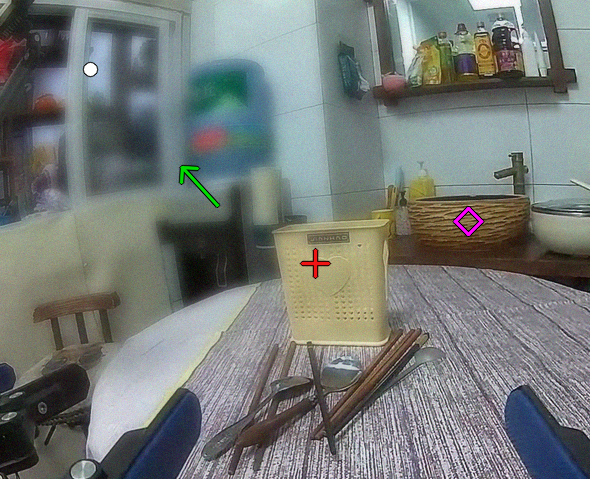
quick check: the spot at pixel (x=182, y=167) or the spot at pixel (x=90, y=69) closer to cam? the spot at pixel (x=90, y=69)
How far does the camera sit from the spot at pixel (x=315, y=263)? around 47.1cm
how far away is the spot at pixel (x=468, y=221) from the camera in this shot around 91.9cm
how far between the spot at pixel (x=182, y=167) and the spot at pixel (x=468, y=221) around 101.0cm
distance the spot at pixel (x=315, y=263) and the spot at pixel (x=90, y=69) around 114.4cm
